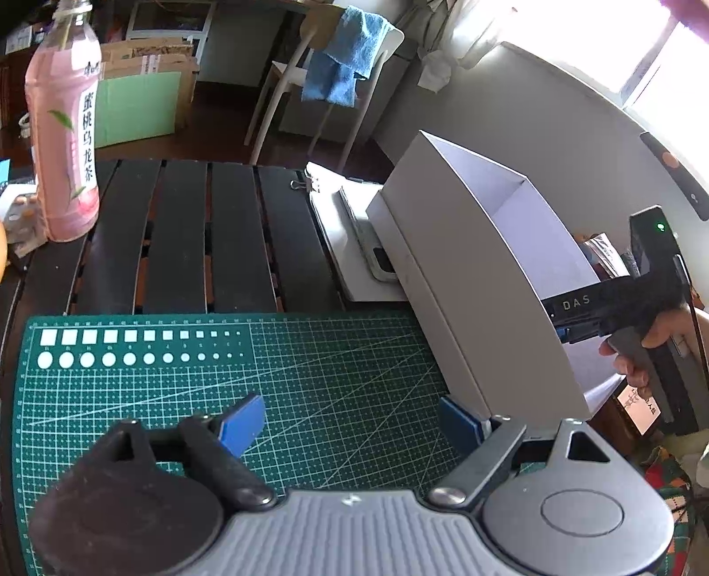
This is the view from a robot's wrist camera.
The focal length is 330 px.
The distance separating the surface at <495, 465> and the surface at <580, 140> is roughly 1071 mm.
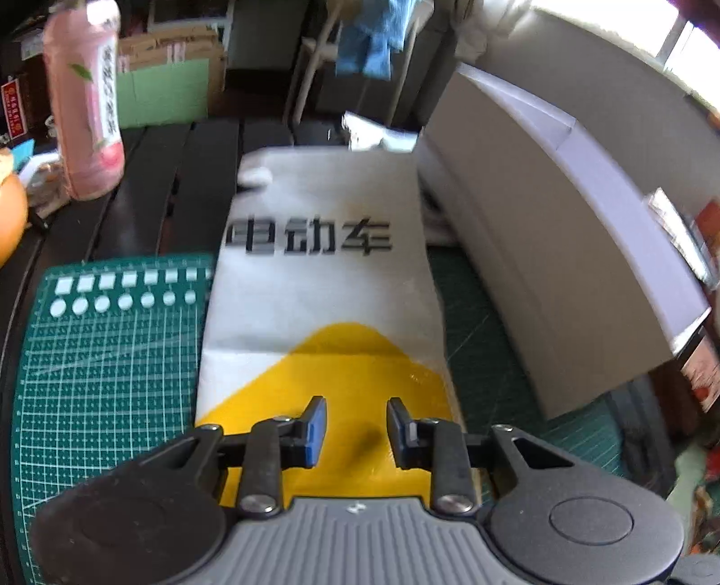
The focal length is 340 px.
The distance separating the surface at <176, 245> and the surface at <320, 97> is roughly 1462 mm.
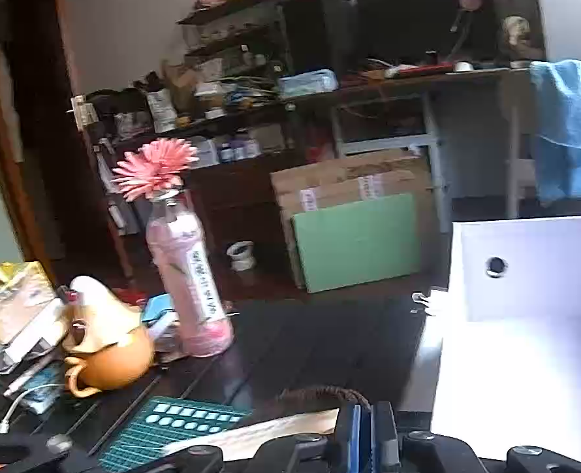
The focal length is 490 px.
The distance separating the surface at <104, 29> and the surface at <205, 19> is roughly 704 mm.
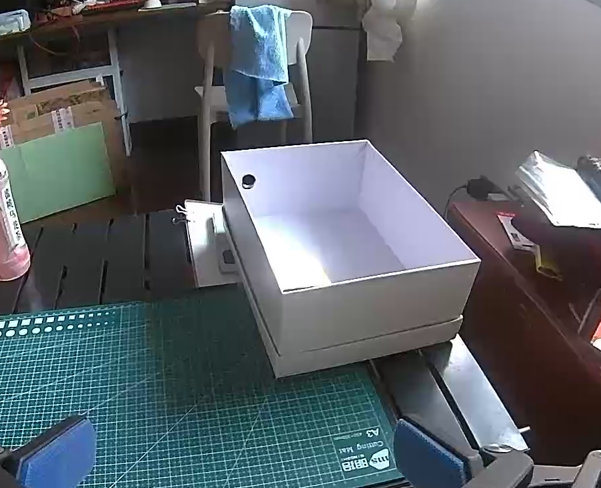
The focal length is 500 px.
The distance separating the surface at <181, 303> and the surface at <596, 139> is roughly 860 mm.
